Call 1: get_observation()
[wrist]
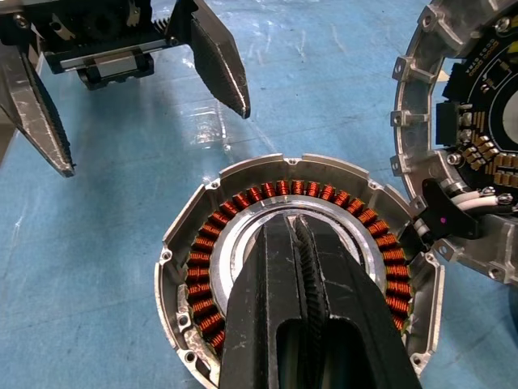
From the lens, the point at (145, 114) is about 197 millimetres away.
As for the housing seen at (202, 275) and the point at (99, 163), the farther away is the point at (99, 163).
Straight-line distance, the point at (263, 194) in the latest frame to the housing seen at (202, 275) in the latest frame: 40 millimetres.
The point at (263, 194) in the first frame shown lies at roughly 130 millimetres from the camera.
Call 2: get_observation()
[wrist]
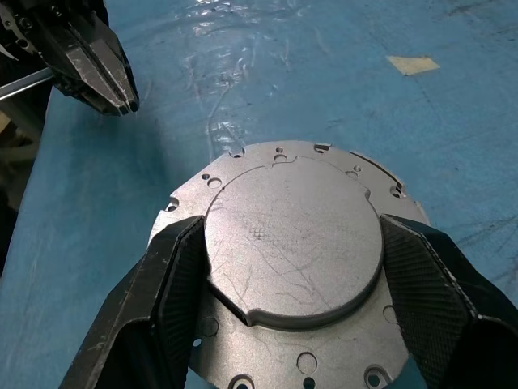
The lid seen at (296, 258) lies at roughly 90 millimetres from the camera.
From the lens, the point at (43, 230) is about 181 millimetres away.
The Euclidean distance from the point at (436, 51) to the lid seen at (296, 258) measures 207 millimetres.
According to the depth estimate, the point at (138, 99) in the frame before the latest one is 207 millimetres from the camera.
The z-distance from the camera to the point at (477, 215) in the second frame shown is 145 millimetres.
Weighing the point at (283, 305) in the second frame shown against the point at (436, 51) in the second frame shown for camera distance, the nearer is the point at (283, 305) in the second frame shown.
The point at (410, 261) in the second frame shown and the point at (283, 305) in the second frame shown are 34 millimetres apart.
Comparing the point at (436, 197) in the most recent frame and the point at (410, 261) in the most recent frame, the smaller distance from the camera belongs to the point at (410, 261) in the most recent frame.
